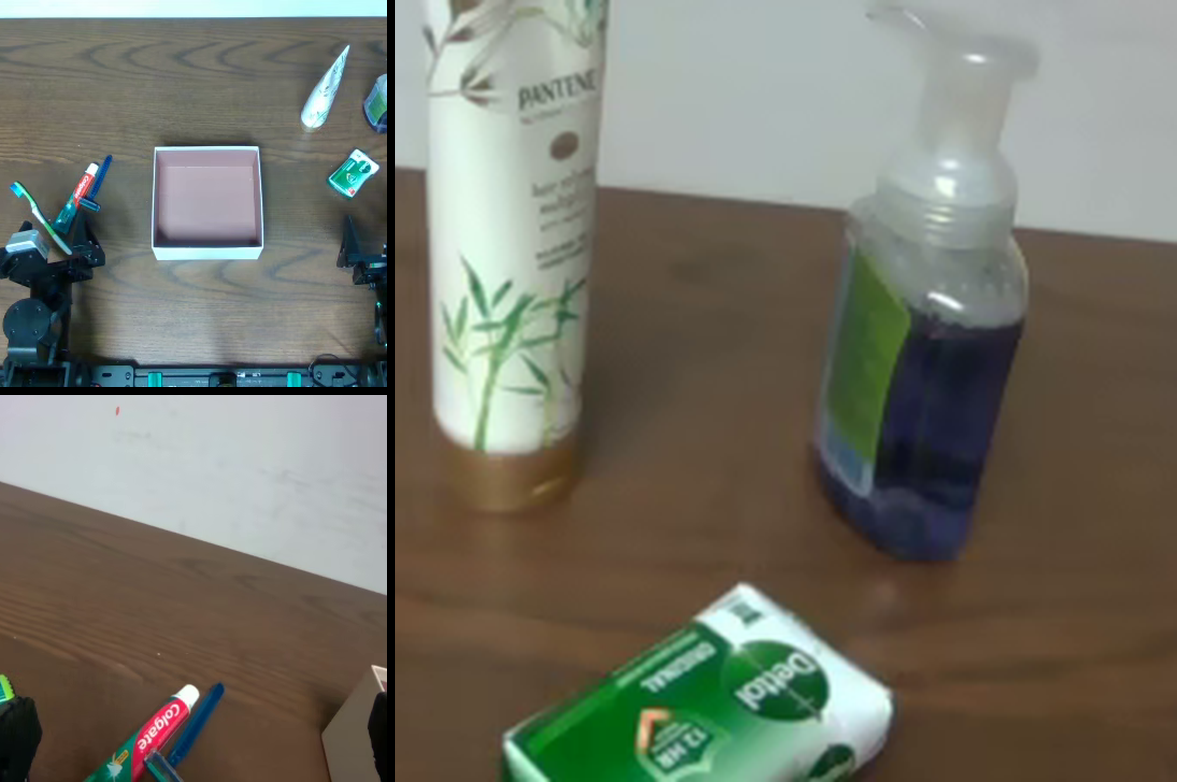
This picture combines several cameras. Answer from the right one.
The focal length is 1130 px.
Operator: The pump bottle at (923, 354) — depth? Give it in millimeters.
Robot: 343
Operator: The green soap box at (697, 748) — depth? Give it in millimeters.
Robot: 268
Operator: The point at (1085, 523) — depth? Give it in millimeters.
Robot: 416
